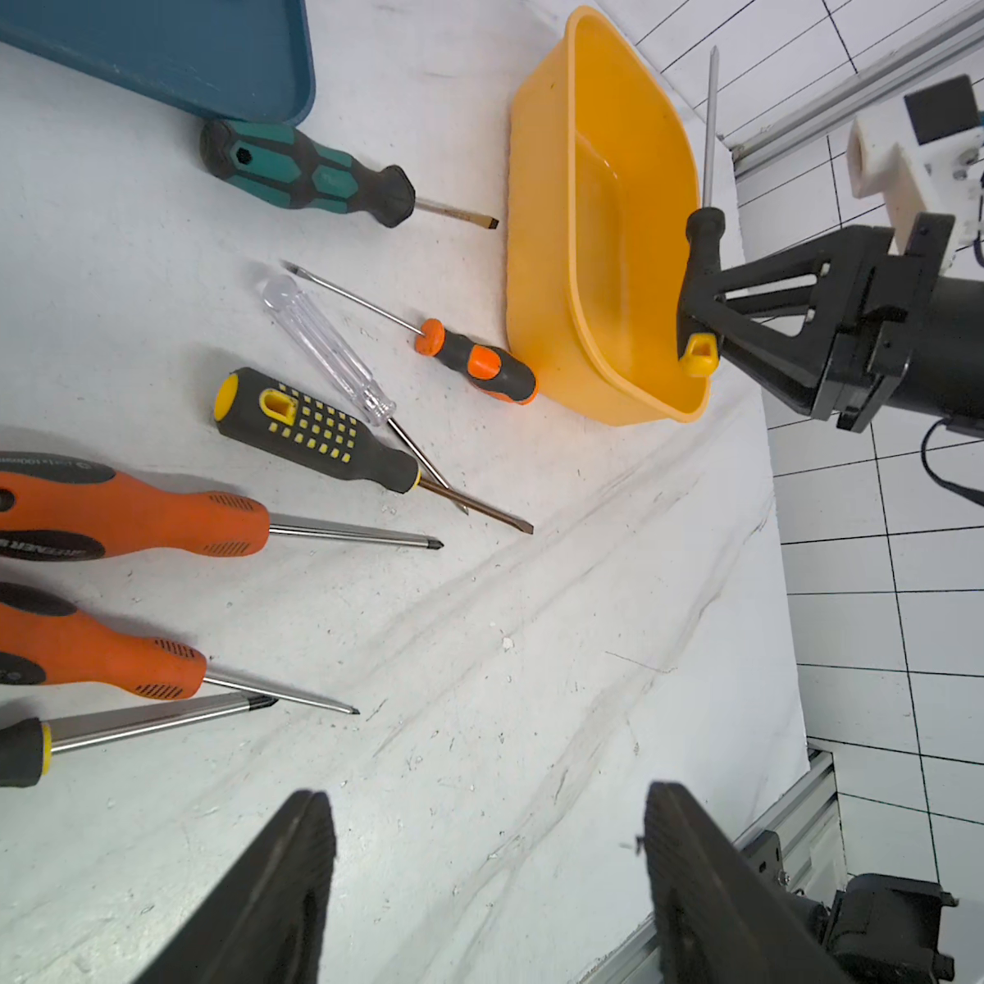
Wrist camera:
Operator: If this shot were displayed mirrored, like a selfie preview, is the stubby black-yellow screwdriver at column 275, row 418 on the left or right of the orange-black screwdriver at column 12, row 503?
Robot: left
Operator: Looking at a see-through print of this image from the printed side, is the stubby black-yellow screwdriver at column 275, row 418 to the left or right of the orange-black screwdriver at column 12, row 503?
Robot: right
